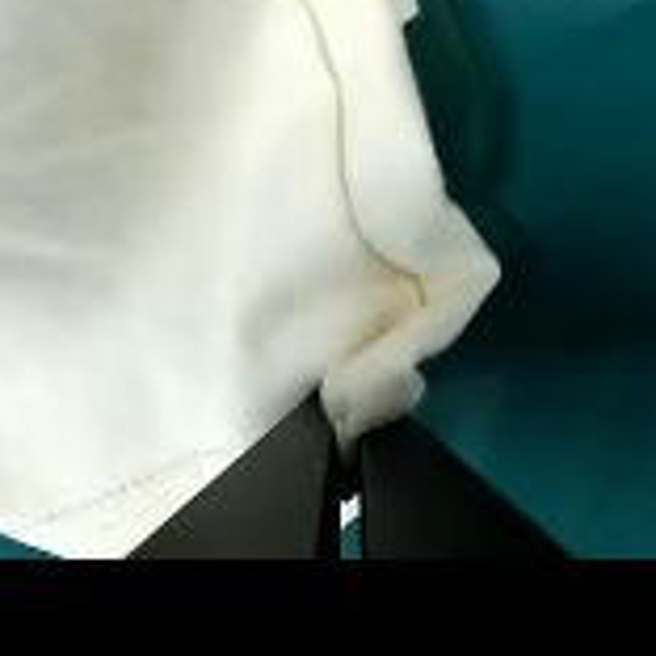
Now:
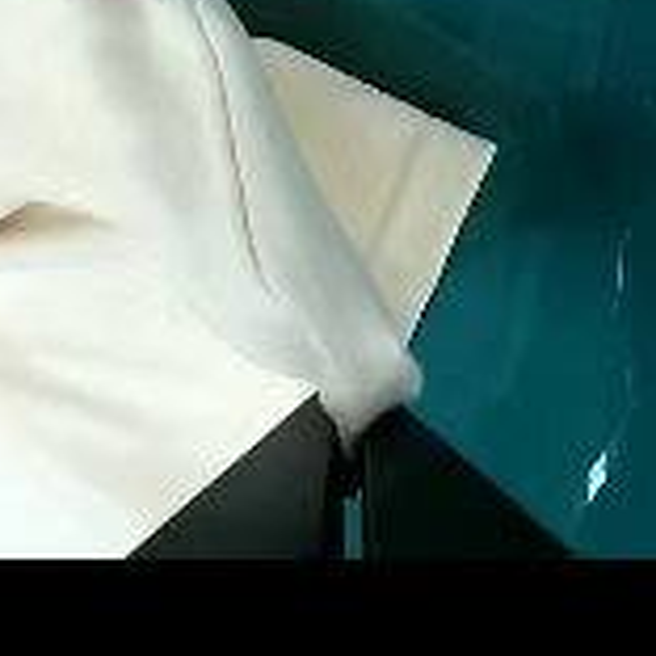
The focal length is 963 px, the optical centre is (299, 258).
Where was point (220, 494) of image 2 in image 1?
on the gripper
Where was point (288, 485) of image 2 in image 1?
on the gripper
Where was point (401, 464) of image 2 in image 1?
on the gripper
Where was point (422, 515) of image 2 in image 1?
on the gripper
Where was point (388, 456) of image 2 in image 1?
on the gripper
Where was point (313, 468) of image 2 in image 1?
on the gripper
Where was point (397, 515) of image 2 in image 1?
on the gripper
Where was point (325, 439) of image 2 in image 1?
on the gripper
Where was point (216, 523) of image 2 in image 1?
on the gripper
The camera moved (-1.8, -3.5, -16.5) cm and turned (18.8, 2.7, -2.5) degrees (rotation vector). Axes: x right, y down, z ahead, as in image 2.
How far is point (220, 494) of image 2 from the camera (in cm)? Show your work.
Same point in image 1: it moves with the camera, so can't triangulate
Depth by eye: about 12.1 cm
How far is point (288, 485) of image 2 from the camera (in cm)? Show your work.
Same point in image 1: it moves with the camera, so can't triangulate
Depth by eye: about 12.3 cm
